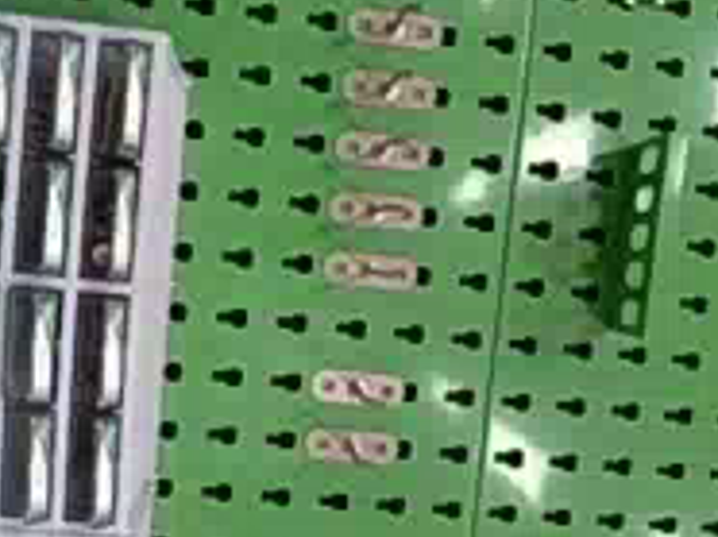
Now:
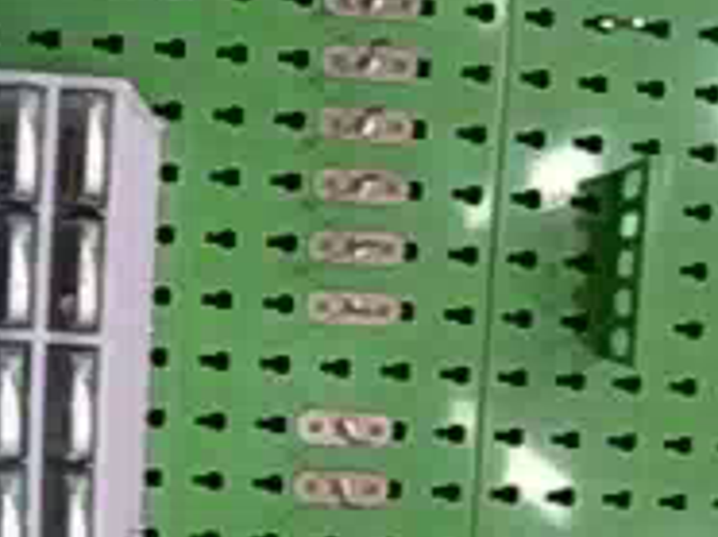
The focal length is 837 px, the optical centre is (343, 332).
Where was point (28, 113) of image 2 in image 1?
[68, 64]
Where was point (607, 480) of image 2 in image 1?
[609, 448]
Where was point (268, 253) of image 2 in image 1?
[289, 213]
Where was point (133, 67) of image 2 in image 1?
[165, 22]
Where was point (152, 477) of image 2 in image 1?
[168, 429]
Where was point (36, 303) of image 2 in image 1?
[69, 251]
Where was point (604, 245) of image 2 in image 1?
[617, 218]
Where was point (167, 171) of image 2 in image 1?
[193, 128]
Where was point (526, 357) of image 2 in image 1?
[536, 325]
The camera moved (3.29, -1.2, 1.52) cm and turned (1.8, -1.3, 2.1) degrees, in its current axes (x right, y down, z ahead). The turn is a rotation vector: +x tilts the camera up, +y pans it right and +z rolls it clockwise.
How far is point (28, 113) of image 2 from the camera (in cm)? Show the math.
Same point in image 1: (68, 64)
Lens distortion: small
With the camera's turn undone = (68, 64) rotated by (-1.8, 1.3, -2.1) degrees = (82, 104)
Disparity in x = 82 - 28 = 54 px
Pixels from centre = 82 - 343 = -261 px
Depth = (focal length * move right - pixels from centre * move ahead) / disparity = (837 * 3.29 - (-261) * 1.52) / 54 = (2753.73 - (-396.72)) / 54 = 3150.45 / 54 = 58.3 cm
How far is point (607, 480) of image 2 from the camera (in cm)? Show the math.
Same point in image 1: (609, 448)
Lens distortion: small
With the camera's turn undone = (609, 448) rotated by (-1.8, 1.3, -2.1) degrees = (636, 466)
Disparity in x = 636 - 607 = 29 px
Pixels from centre = 636 - 343 = 293 px
Depth = (focal length * move right - pixels from centre * move ahead) / disparity = (837 * 3.29 - 293 * 1.52) / 29 = (2753.73 - 445.36) / 29 = 2308.37 / 29 = 79.6 cm
